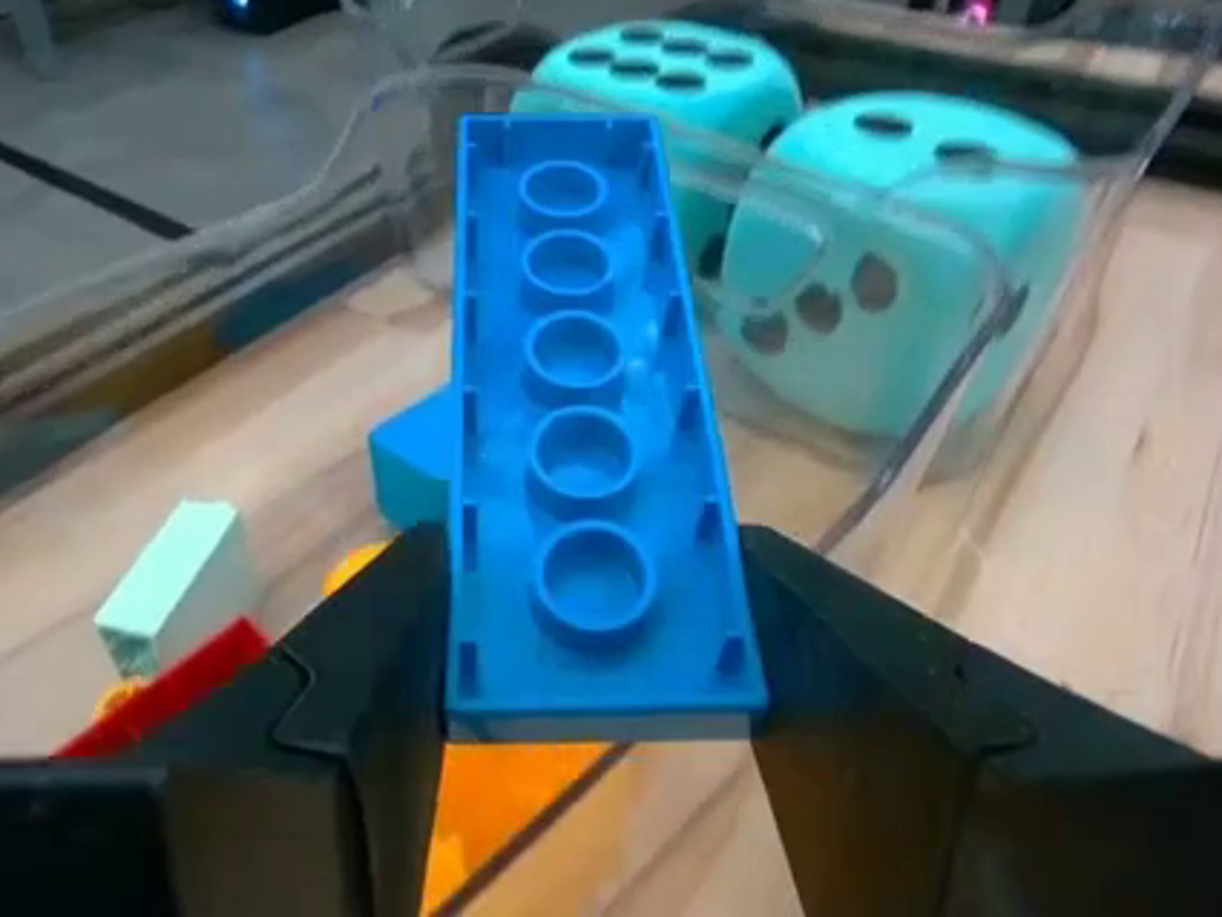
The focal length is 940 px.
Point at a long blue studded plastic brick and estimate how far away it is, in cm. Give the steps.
Pixel: (582, 429)
Opposite edges: (451, 429), (715, 425)
Span in pixels = √((715 - 451)² + (429 - 425)²) = 264 px
Actual span ≈ 3.1 cm
Distance from the camera = focal length · actual span / span in pixels = 940 · 3.1 / 264 = 11.0 cm
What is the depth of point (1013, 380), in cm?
29.8
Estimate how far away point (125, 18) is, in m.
3.578
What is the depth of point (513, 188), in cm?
14.1
